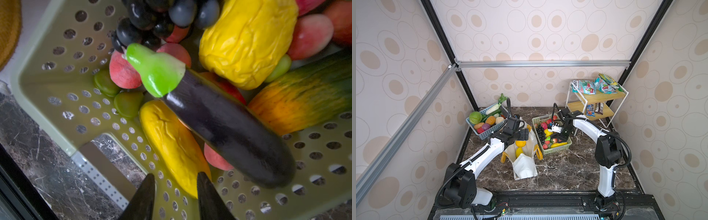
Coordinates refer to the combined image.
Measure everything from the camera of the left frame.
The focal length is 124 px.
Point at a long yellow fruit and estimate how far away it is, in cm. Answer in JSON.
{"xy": [171, 145], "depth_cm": 12.8}
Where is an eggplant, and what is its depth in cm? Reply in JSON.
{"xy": [228, 129], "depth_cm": 9.1}
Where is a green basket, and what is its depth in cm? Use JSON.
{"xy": [57, 106], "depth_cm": 10.8}
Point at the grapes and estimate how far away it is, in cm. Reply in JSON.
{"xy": [163, 23], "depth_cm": 8.9}
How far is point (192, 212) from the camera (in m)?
0.146
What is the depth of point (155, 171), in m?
0.141
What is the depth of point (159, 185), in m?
0.136
